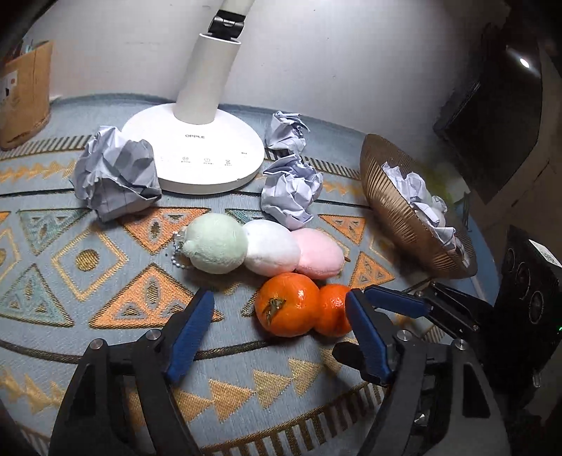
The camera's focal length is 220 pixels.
The camera sees the point at (119, 97) at a depth of 7.3 in.
The distance from the camera to the gold ribbed bowl at (393, 196) comes out to 7.7 in.
Of the two, the point at (317, 339) and the point at (121, 197), the farther is the point at (317, 339).
